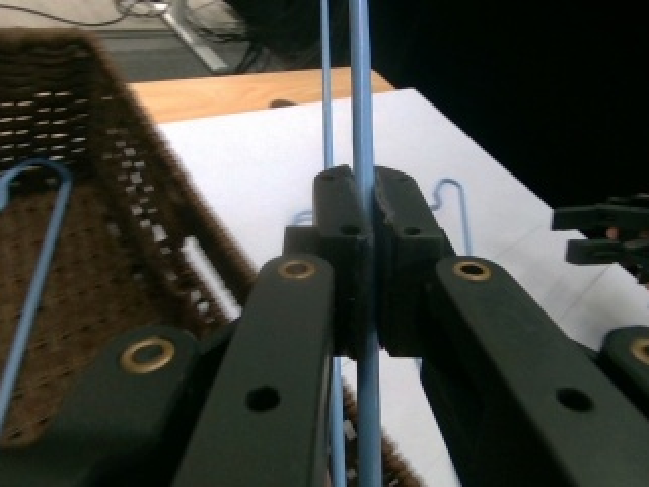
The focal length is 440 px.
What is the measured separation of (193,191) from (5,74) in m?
0.153

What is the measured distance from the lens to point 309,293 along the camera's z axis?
0.073 metres

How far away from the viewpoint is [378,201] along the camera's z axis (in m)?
0.103

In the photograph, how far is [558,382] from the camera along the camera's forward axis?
0.053 meters

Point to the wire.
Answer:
(362,122)

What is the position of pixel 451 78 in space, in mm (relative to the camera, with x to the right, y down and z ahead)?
(411, -536, 1418)

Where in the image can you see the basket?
(134, 203)

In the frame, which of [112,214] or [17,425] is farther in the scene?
[112,214]

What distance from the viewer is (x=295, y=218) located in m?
0.423

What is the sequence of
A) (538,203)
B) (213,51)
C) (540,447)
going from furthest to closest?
(213,51) > (538,203) > (540,447)

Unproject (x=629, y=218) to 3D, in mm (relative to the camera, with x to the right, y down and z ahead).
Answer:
(295, -24, 418)

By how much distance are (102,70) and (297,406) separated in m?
0.308

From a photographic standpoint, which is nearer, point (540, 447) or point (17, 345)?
point (540, 447)

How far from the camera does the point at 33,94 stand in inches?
11.73

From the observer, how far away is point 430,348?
8.5 centimetres

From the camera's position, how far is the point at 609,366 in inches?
2.40

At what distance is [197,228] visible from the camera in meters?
0.246

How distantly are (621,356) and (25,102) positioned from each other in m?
0.361

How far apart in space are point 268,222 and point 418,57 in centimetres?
130.7
